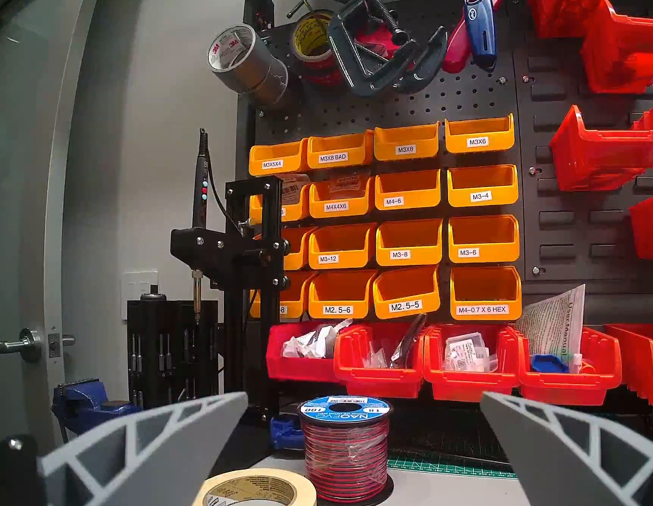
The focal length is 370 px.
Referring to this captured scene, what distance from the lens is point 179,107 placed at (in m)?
0.94

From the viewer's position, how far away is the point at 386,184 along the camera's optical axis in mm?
544

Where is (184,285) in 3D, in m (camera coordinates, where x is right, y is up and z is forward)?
(-0.337, -0.072, 0.878)

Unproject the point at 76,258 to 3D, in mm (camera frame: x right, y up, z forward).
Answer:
(-702, -6, 1011)

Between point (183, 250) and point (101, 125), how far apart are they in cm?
84.0

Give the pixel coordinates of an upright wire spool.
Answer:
(345, 445)

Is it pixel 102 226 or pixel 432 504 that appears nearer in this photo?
pixel 432 504

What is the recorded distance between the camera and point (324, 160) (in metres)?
0.56

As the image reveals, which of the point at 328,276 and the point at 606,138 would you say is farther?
the point at 328,276

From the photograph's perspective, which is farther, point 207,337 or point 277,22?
point 277,22

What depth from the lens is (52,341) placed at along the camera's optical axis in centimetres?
84.1

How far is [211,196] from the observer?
80.4 cm

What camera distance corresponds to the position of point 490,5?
1.487 ft

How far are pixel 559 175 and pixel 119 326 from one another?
1.02 metres

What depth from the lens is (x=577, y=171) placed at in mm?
411

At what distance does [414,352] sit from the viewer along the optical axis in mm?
399

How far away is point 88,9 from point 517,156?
1.17m

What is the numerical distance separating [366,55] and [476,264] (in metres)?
0.32
